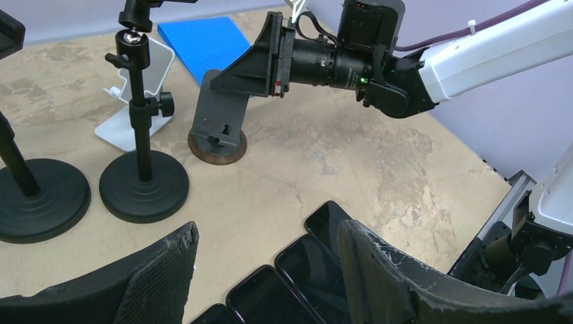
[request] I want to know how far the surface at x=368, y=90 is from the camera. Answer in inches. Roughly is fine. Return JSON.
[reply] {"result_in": 16}
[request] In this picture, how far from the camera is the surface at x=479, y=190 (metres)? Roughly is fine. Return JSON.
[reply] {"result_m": 0.65}
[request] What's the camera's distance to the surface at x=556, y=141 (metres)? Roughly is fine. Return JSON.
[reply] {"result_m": 0.65}
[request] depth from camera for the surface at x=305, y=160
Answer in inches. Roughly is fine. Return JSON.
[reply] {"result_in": 22}
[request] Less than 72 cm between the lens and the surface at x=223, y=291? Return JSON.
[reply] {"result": true}
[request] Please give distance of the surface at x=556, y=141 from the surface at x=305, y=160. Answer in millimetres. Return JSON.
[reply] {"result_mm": 523}
